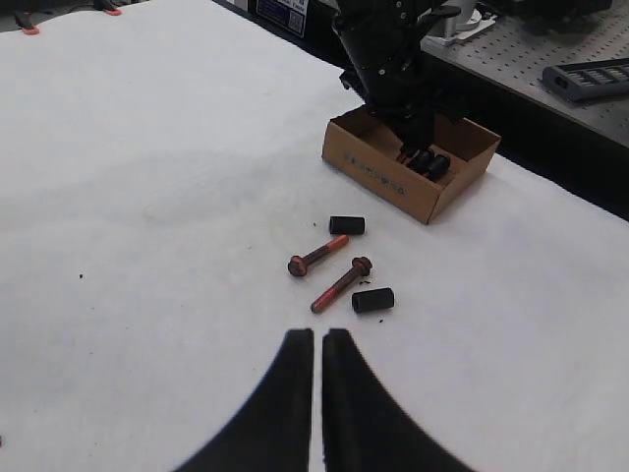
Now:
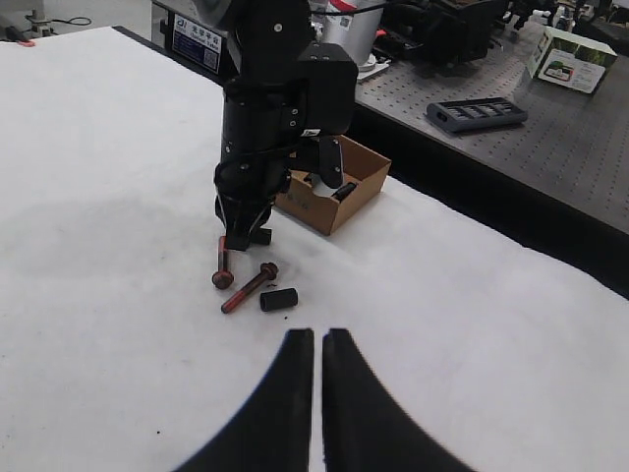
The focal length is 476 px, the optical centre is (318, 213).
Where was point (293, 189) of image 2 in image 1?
[388, 171]
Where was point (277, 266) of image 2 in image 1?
[371, 262]
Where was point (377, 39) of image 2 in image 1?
out of view
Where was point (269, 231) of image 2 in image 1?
[362, 220]
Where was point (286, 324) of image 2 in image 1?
[381, 328]
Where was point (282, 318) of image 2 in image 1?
[377, 321]
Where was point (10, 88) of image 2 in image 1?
[97, 61]
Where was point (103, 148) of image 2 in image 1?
[188, 125]
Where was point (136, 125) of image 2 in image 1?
[220, 98]
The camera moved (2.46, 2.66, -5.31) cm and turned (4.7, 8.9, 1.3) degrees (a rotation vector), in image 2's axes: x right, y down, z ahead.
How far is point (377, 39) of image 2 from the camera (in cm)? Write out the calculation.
In image 1: out of view, so can't triangulate
Estimated depth ≈ 99.9 cm
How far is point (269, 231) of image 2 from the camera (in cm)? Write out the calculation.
In image 1: (362, 220)
Lens distortion: small
Without the rotation = (362, 220) rotated by (-4.7, -8.9, -1.3) degrees = (288, 259)
Parallax in y = 259 − 231 = 28 px
Pixels from centre = 259 − 213 = 46 px
Depth = (focal length × move down − pixels from centre × move ahead) / parallax = (476 × 2.66 − 46 × (-5.31)) / 28 = (1266.16 − (-244.26)) / 28 = 1510.42 / 28 = 53.9 cm
